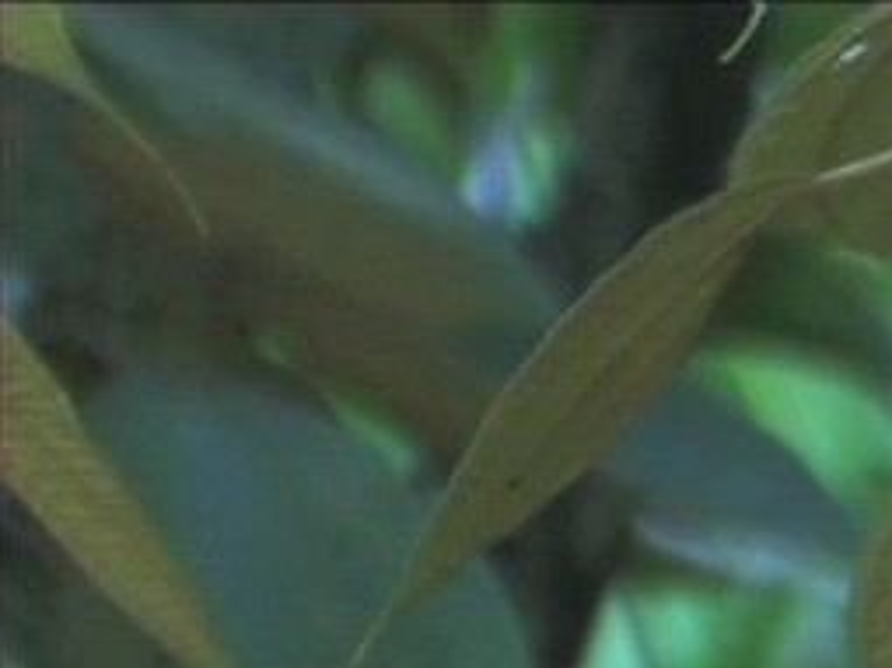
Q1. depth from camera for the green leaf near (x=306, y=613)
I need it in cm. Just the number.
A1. 103.6

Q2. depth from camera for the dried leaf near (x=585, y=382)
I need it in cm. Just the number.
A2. 96.3

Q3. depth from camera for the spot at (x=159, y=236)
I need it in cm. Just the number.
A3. 110.8

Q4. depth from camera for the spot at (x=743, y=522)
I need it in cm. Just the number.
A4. 113.0

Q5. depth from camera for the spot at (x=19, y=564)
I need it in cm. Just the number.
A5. 108.8

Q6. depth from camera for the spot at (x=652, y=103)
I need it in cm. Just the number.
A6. 126.8

